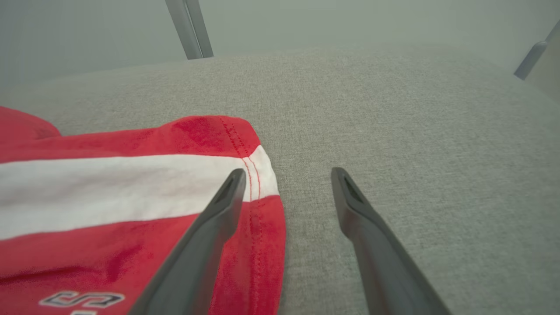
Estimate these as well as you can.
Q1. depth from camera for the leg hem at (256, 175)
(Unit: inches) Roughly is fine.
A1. 5

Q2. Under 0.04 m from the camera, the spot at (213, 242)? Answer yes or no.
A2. No.

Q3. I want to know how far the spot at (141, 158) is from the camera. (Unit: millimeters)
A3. 123

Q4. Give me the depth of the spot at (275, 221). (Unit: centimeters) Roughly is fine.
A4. 11

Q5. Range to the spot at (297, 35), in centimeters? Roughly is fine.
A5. 56

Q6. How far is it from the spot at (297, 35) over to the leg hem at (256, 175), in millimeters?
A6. 542

